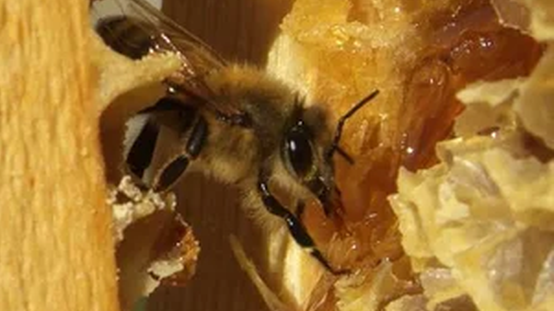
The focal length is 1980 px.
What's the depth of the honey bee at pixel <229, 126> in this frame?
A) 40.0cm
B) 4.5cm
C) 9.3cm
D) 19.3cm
C
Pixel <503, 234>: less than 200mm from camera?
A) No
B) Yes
B
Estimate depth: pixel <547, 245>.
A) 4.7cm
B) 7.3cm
B
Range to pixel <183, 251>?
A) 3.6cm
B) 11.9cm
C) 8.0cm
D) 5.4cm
C
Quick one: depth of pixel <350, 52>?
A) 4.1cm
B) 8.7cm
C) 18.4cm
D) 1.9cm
B
